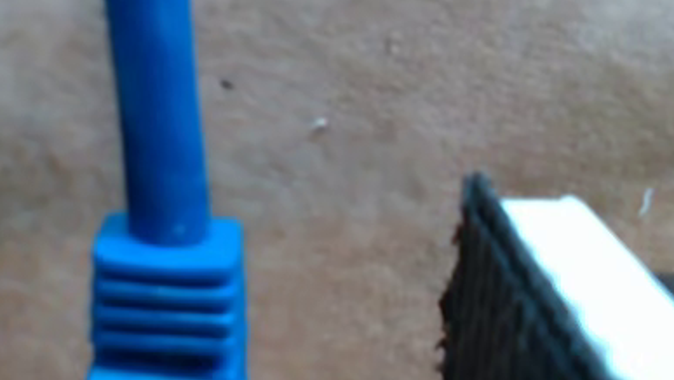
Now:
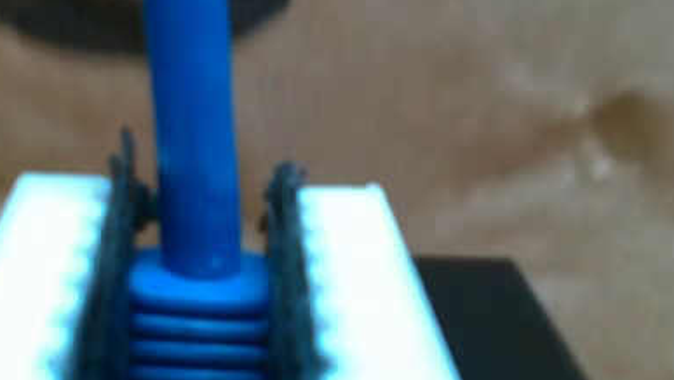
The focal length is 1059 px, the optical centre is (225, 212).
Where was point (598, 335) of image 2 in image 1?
out of view
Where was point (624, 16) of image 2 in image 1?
out of view
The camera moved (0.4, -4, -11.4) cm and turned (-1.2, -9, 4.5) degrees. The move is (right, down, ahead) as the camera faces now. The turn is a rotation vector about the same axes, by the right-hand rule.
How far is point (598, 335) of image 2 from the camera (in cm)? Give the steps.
Same point in image 1: out of view, so can't triangulate
Depth by eye ≈ 19.9 cm
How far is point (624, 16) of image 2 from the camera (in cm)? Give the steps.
Same point in image 1: out of view, so can't triangulate
Depth by eye ≈ 17.8 cm
